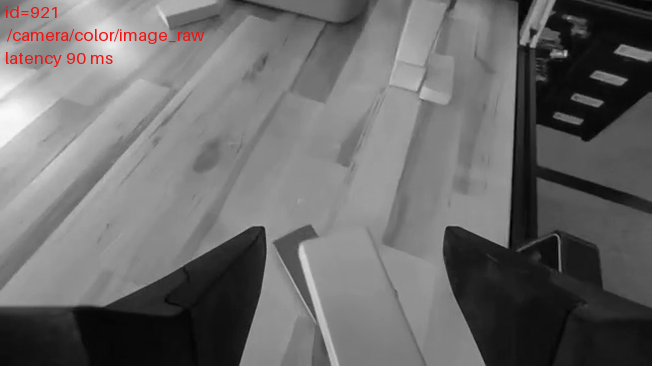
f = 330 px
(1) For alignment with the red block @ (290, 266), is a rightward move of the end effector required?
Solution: no
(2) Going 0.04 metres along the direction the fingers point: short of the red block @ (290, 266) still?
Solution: yes
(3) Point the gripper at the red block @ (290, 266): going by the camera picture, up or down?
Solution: down
